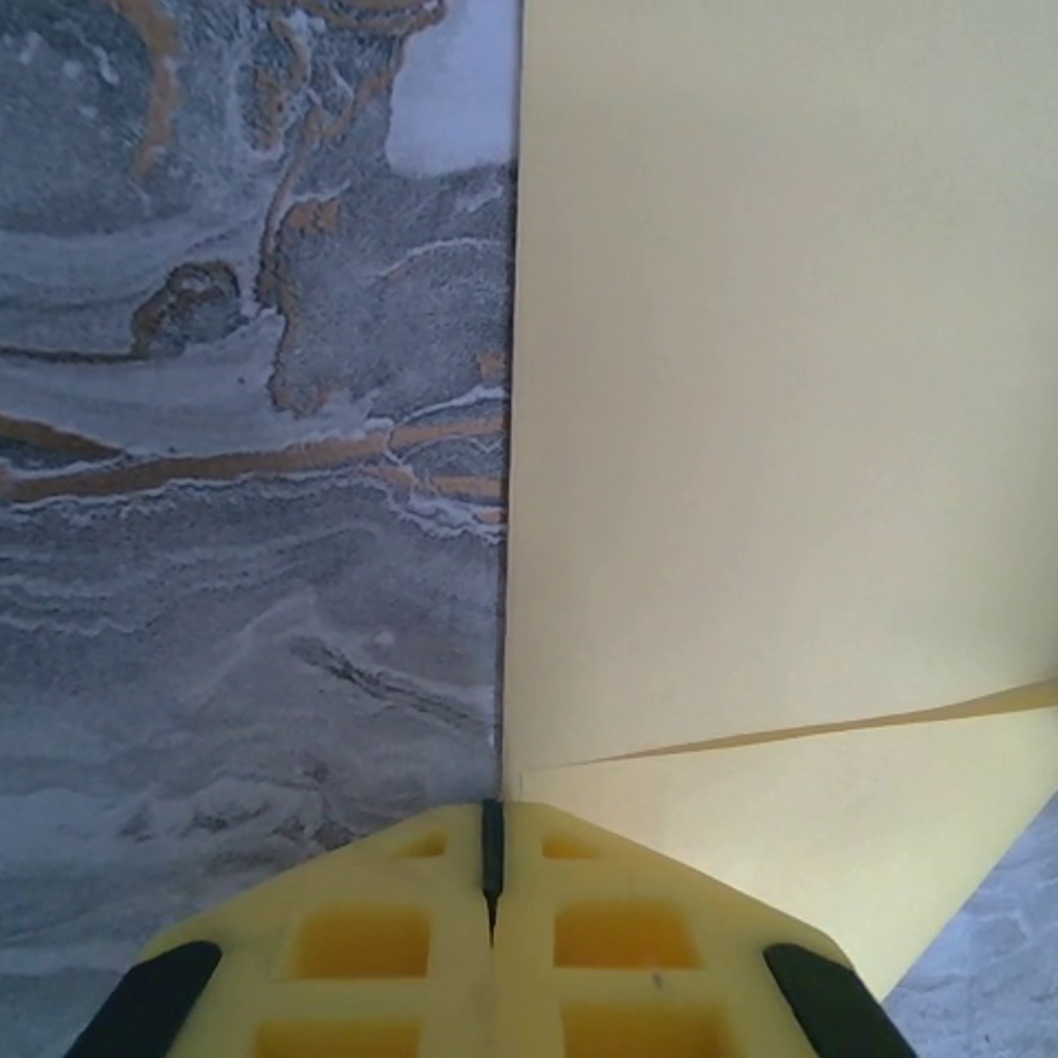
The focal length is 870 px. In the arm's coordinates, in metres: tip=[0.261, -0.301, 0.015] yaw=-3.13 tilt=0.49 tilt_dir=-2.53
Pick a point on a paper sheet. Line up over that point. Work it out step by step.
Paper sheet: at (843, 373)
Spot straight below the gripper: (487, 852)
Offset right in the image ≈ 0.042 m
Offset up in the image ≈ 0.051 m
Image right, in the arm's axes = (cos(yaw), sin(yaw)) = (cos(-3.13), sin(-3.13)) = (-1.000, -0.012)
Image up, in the arm's axes = (-sin(yaw), cos(yaw)) = (0.012, -1.000)
Move = offset right * image right + offset up * image up = 0.042 * (-1.000, -0.012) + 0.051 * (0.012, -1.000) = (-0.041, -0.052) m
Goal = tip + move = (0.261, -0.301) + (-0.041, -0.052) = (0.220, -0.353) m
Length of the move = sqrt((-0.041)^2 + (-0.052)^2) = 0.066 m
Lined up to begin with (within 0.02 m)? 0.066 >= 0.02, so no
